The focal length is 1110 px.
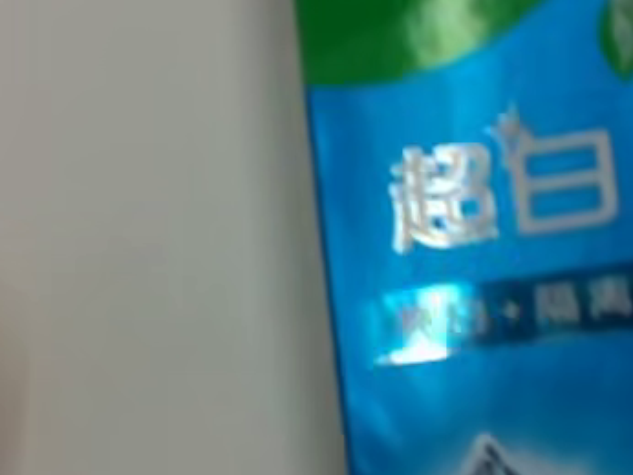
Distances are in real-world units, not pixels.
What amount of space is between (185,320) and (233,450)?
2.6cm

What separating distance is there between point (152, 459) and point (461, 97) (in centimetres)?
9.3

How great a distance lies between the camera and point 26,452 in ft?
0.713

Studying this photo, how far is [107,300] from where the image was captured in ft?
0.708

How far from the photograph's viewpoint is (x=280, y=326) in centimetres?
20.7

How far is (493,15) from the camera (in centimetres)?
16.8

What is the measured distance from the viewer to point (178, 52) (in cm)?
21.6

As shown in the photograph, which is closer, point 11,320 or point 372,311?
point 372,311

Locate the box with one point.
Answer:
(522, 307)

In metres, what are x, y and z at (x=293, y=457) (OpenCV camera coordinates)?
(-0.004, 0.041, 0.204)

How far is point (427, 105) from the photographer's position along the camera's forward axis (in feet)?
0.555

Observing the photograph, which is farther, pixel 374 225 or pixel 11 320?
pixel 11 320

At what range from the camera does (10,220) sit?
0.732 ft

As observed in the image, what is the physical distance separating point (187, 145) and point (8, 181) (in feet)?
0.122

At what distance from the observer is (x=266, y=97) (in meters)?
0.211

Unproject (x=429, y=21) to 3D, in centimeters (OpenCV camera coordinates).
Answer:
(1.7, -3.3, 17.0)
